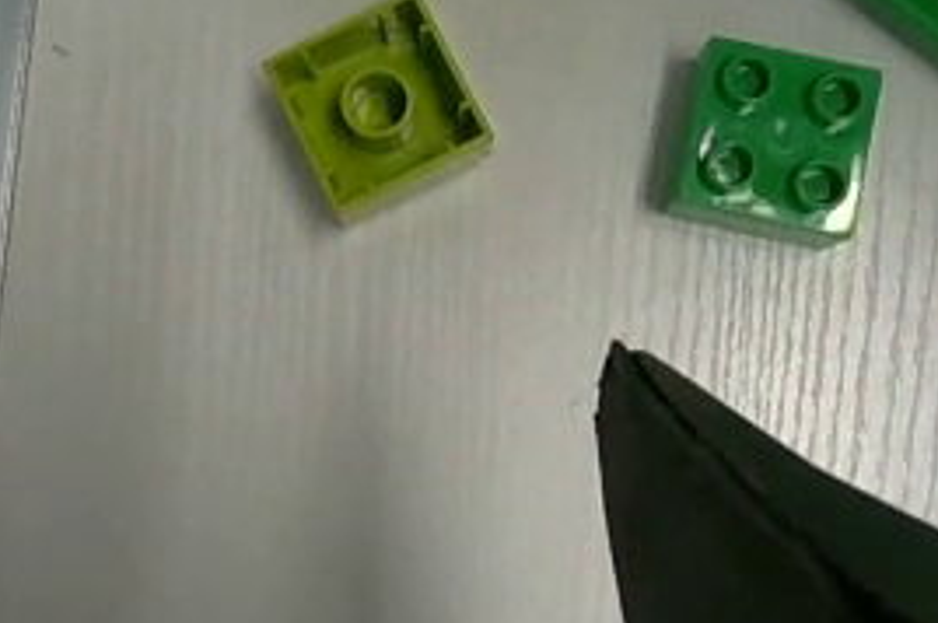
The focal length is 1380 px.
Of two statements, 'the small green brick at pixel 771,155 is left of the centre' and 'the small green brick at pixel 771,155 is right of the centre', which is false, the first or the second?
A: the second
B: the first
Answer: B
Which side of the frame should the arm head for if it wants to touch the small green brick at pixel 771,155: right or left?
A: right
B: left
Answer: A
